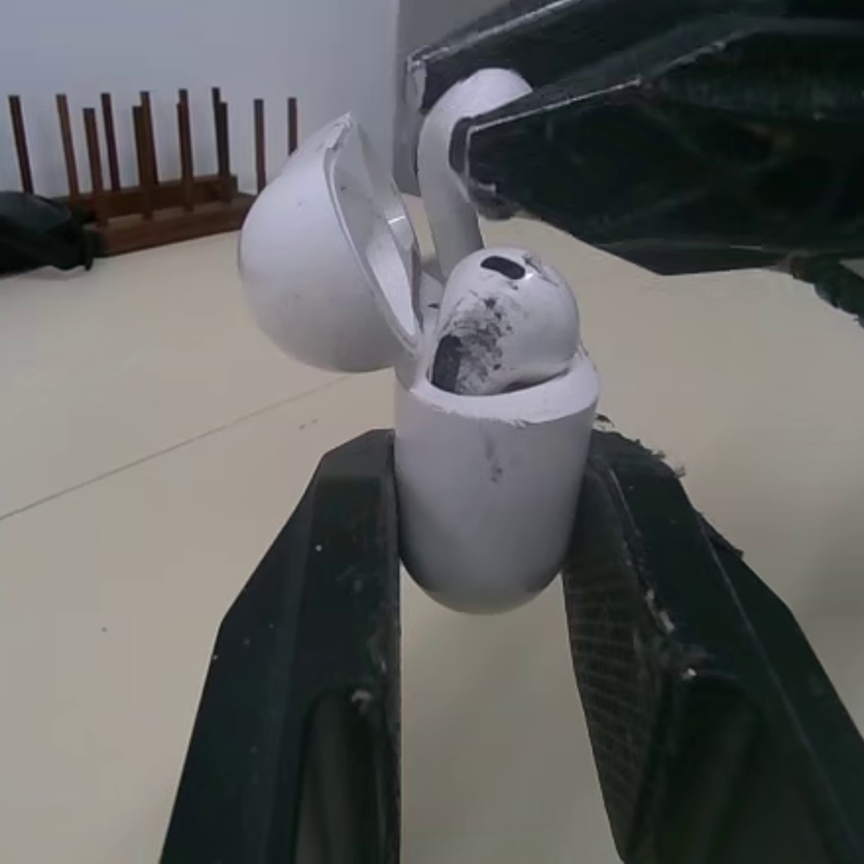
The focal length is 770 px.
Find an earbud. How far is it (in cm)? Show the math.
Location: (508, 323)
Endpoints: (504, 248), (504, 392)
Span in the image = 392 - 248 = 144 px
Actual span ≈ 1.4 cm
Distance = focal length × actual span / span in the image = 770 × 1.4 / 144 = 7.5 cm
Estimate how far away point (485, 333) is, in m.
0.071
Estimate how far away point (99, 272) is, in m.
0.523
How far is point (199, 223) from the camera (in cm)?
61.4
